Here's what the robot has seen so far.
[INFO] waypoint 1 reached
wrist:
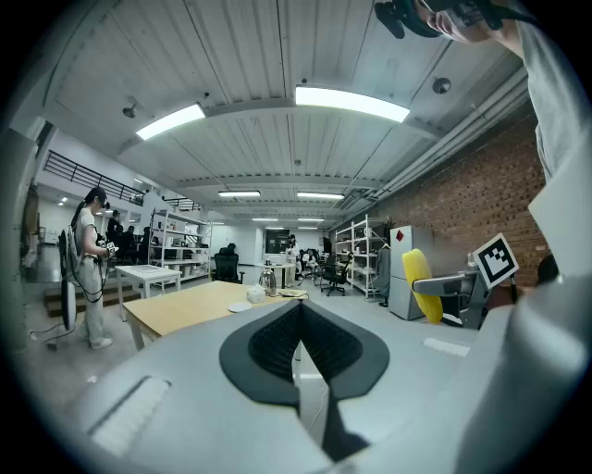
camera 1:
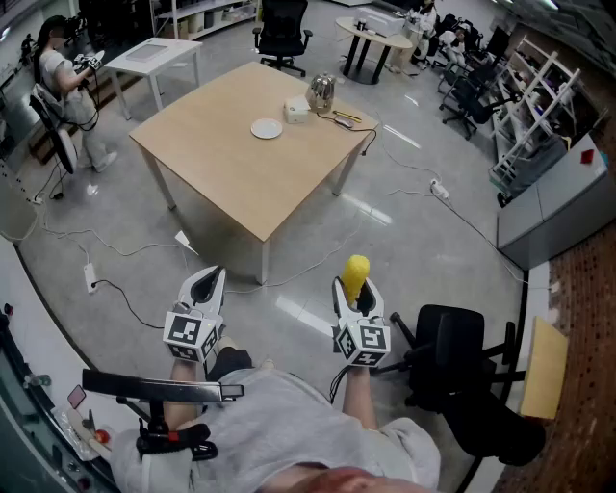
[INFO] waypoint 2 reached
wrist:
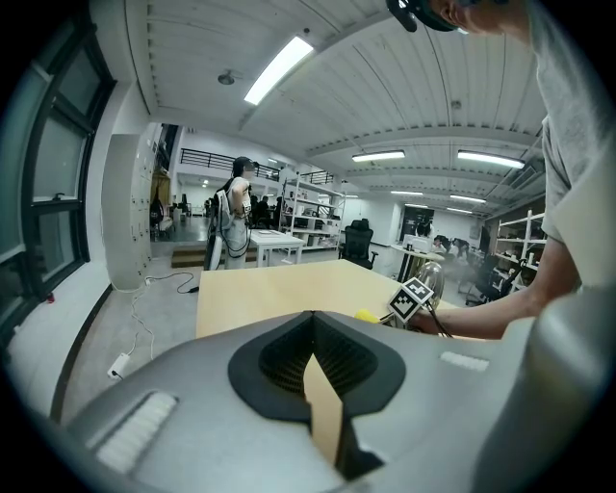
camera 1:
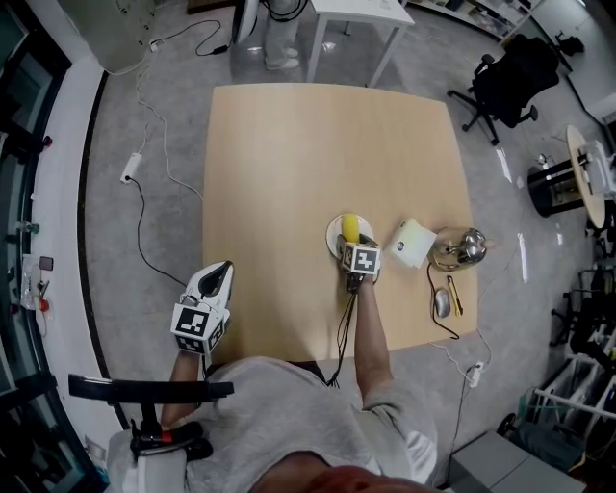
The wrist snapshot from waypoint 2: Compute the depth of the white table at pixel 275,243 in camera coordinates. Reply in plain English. The z-distance from the camera to the white table at pixel 275,243 is 1.42 m.
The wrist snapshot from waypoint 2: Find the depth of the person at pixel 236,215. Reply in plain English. From the lens, the person at pixel 236,215 is about 1.26 m away.
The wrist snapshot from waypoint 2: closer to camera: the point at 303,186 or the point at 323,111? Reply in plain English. Of the point at 303,186 and the point at 323,111, nearest the camera position is the point at 323,111.
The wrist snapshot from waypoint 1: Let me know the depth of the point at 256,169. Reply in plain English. The z-distance from the camera to the point at 256,169 is 2.84 m.
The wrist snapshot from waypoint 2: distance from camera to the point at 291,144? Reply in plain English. The depth of the point at 291,144 is 3.17 m.
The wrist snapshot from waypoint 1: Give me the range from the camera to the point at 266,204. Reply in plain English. The estimated depth of the point at 266,204 from the camera is 4.78 m.
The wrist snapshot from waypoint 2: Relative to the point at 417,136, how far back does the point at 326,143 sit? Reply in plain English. The point at 326,143 is more remote from the camera than the point at 417,136 by 1.27 m.
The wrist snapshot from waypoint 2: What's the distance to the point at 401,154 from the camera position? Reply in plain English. The estimated depth of the point at 401,154 from the camera is 2.14 m.
